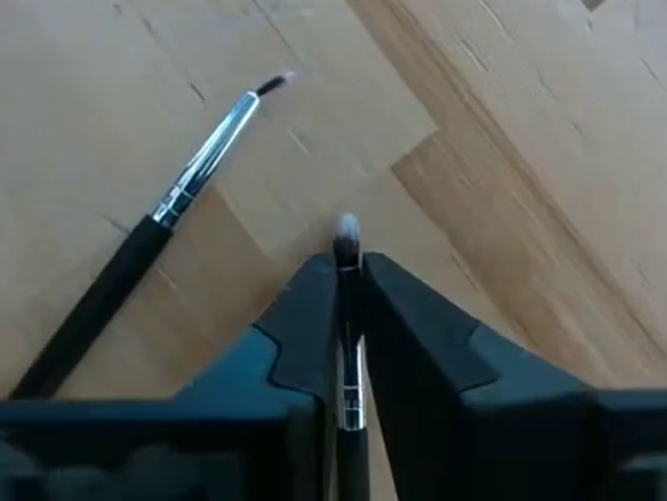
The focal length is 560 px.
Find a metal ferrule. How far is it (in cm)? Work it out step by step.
Pixel: (198, 171)
Edge pixels: (160, 222), (255, 94)
Span in the image = √((255 − 160)² + (222 − 94)²) = 159 px
True span ≈ 3.0 cm
Depth = focal length × true span / span in the image = 560 × 3.0 / 159 = 10.6 cm
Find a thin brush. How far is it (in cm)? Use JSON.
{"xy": [351, 443], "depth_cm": 10.3}
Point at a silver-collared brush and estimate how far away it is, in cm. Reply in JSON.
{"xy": [104, 300], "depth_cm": 9.9}
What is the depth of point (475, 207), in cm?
11.2
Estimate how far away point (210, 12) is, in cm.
10.6
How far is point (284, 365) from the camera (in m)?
0.064
